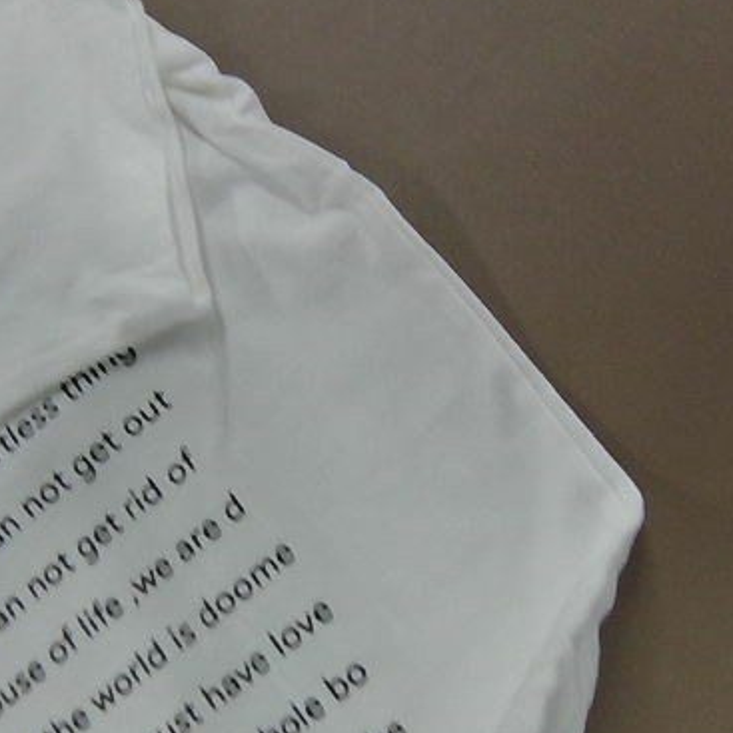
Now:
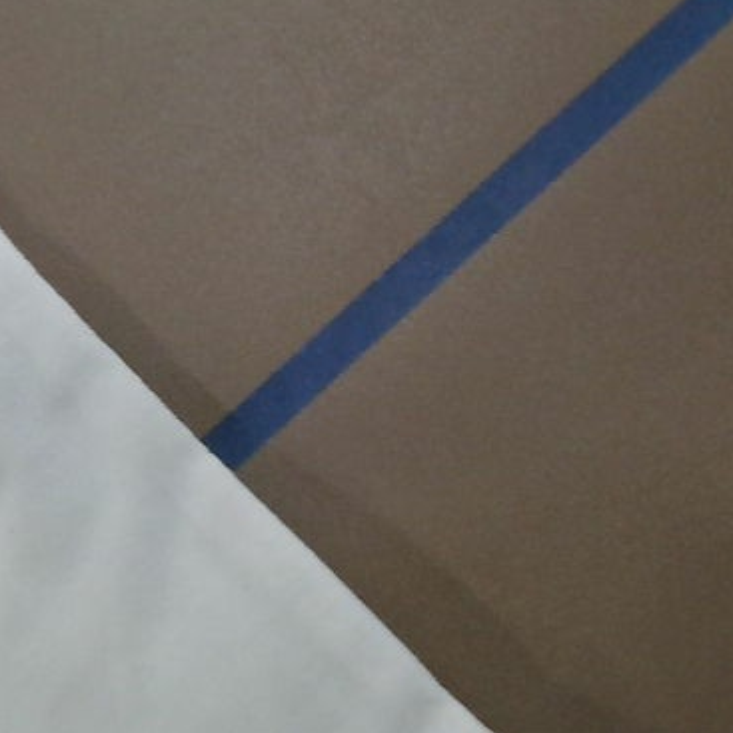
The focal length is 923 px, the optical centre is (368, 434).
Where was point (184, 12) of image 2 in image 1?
out of view
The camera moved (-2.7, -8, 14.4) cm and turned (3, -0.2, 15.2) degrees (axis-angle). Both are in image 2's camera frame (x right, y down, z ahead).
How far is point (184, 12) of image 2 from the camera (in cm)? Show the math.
Match in image 1: out of view, so can't triangulate
Depth ≈ 20.8 cm
